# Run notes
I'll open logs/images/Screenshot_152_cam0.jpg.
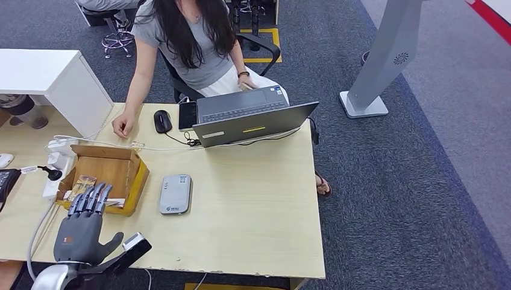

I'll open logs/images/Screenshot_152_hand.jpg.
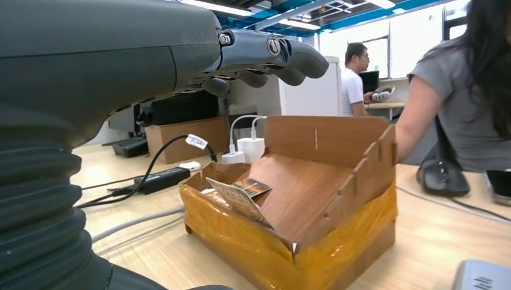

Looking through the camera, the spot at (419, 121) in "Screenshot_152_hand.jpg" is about 630 millimetres away.
